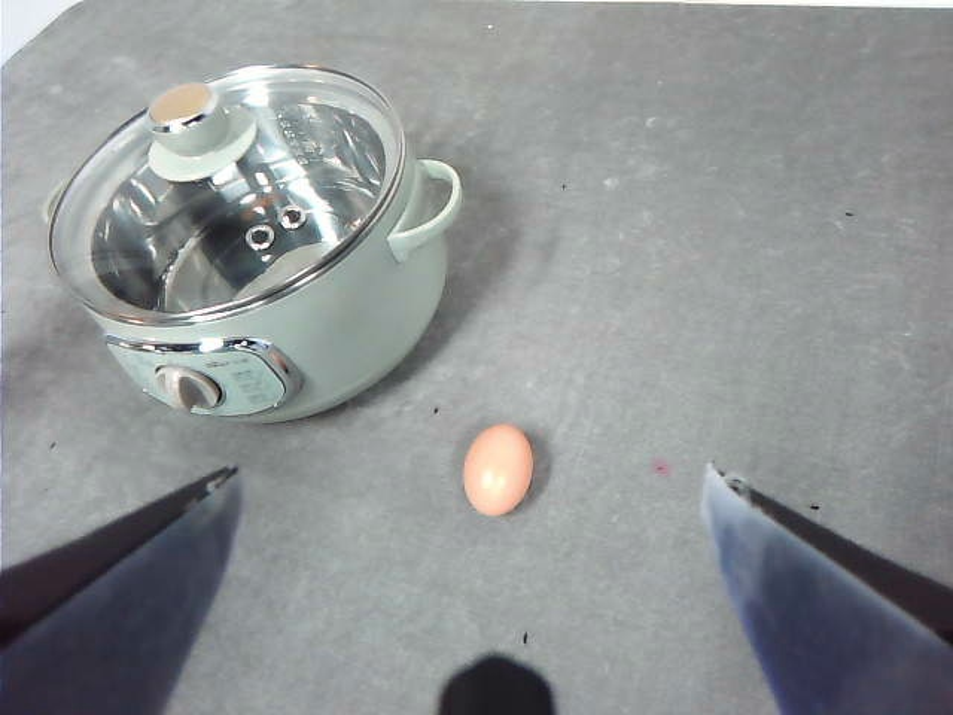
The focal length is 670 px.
Comparing the real sizes of the egg and the lid, the larger is the lid.
In this photo, the way the egg must go, left or right, to reach the round knob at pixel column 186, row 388 is left.
Horizontal move in the image needed to bring the egg to the lid: left.
